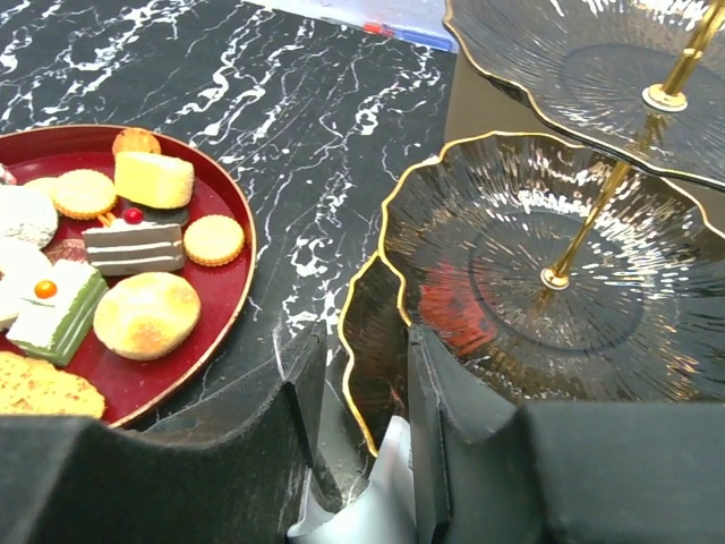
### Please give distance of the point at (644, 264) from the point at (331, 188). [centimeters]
about 28 centimeters

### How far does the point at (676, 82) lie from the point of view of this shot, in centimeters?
about 18 centimeters

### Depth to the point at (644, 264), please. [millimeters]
about 275 millimeters

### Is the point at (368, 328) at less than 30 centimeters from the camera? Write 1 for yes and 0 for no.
0

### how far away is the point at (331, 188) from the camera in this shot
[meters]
about 0.47 meters

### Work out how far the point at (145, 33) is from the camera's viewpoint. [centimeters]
about 60 centimeters

